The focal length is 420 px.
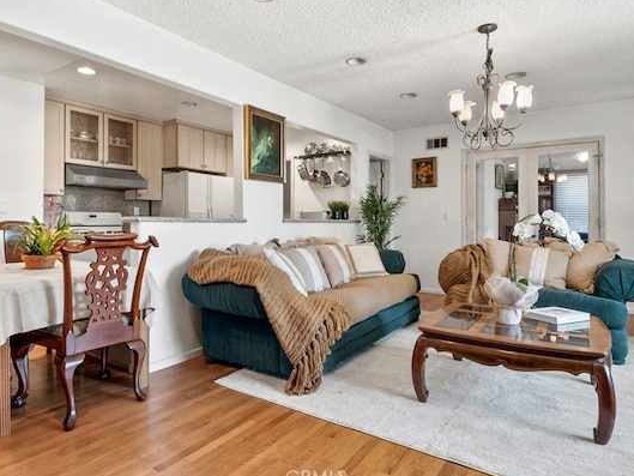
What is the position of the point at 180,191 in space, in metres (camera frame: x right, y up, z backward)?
(-1.81, 0.62, -5.47)

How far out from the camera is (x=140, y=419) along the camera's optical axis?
7.08 feet

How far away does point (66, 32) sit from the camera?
7.80ft

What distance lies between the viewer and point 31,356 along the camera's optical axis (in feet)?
10.4

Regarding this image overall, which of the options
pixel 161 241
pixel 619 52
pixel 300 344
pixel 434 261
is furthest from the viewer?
pixel 434 261

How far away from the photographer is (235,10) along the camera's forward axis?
107 inches

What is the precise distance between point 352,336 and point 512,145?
4043 millimetres

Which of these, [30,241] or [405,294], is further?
[405,294]

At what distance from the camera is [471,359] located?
2.27m

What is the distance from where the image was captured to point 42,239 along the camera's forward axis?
2.47 meters

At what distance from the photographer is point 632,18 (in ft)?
9.77

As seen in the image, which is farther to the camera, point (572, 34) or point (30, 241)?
point (572, 34)

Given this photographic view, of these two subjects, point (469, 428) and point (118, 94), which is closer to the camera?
point (469, 428)

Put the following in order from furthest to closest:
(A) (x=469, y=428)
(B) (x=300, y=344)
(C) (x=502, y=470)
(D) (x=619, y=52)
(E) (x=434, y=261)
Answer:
1. (E) (x=434, y=261)
2. (D) (x=619, y=52)
3. (B) (x=300, y=344)
4. (A) (x=469, y=428)
5. (C) (x=502, y=470)

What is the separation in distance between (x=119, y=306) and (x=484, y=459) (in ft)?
6.29

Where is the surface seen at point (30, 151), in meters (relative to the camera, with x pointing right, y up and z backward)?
(-2.72, 0.82, -3.86)

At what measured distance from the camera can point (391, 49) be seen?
3.45 metres

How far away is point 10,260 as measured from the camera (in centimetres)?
319

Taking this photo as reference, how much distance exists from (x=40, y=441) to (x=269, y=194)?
263 centimetres

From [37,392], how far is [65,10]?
227cm

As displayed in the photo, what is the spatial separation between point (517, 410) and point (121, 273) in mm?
2231

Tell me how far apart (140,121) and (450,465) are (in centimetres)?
505

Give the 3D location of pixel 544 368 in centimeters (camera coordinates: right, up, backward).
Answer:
(108, -62, -207)
